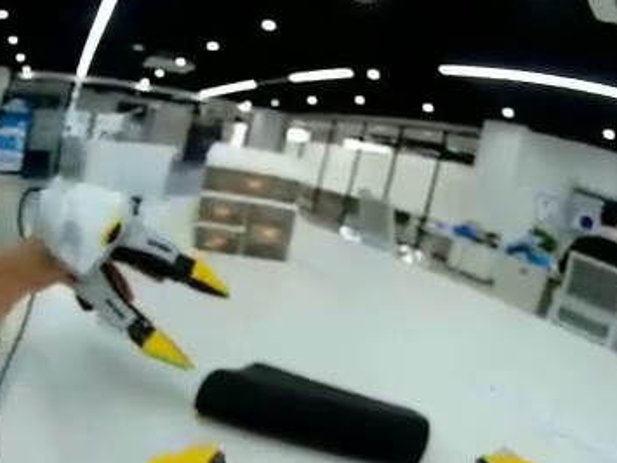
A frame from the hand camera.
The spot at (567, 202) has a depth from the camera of 4.01 m.
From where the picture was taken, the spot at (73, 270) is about 0.26 m away.
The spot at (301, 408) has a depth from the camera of 0.31 m.
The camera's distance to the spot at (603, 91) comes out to 2.38 m.
